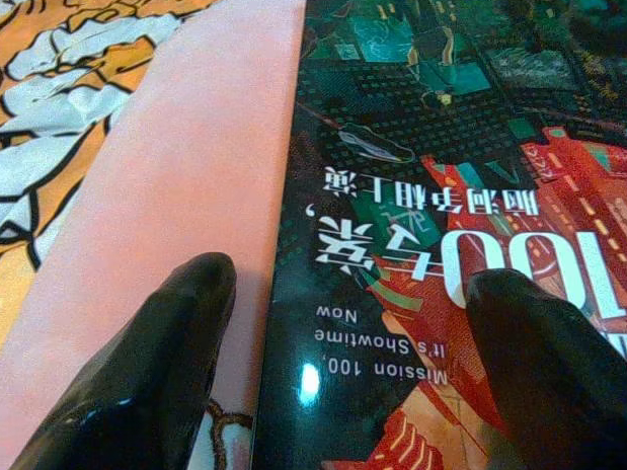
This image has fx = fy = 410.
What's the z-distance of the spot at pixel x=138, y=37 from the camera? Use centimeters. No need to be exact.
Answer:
49 cm
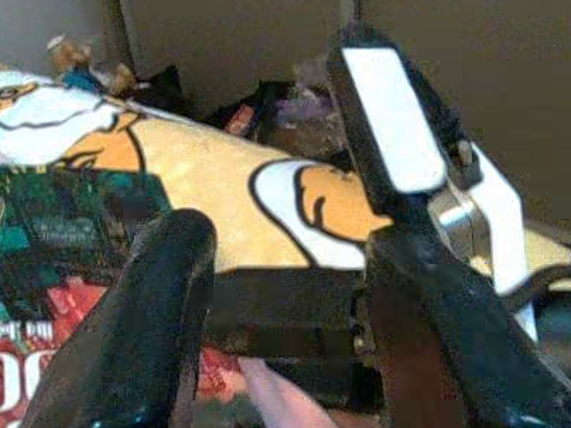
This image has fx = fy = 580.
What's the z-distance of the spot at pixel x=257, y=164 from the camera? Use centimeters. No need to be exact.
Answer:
46 cm
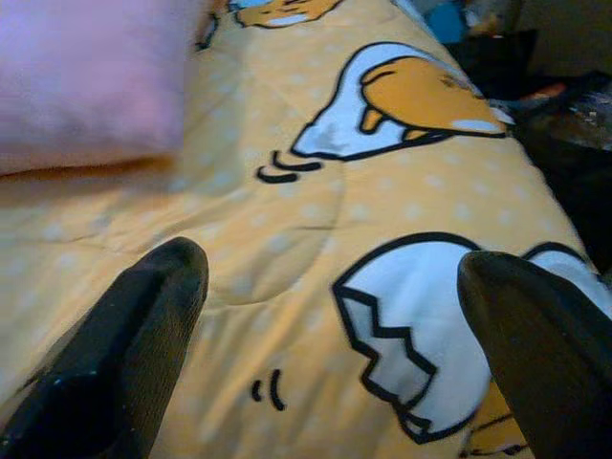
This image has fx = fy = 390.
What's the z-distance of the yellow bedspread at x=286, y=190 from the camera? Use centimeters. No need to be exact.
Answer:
24 cm
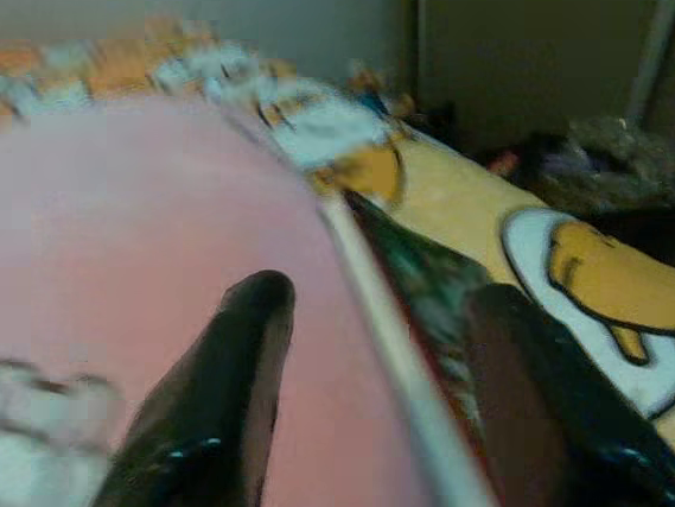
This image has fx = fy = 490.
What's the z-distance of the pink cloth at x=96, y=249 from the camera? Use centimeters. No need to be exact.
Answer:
18 cm
